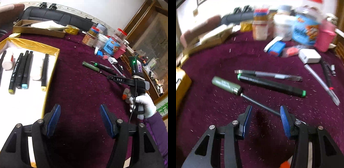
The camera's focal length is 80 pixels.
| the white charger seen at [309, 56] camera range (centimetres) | 18.6 |
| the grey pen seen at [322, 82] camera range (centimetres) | 15.6 |
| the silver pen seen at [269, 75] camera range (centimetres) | 17.5 |
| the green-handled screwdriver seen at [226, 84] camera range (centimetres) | 16.3 |
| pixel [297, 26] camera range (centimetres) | 19.4 |
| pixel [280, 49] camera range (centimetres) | 21.9 |
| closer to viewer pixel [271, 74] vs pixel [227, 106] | pixel [227, 106] |
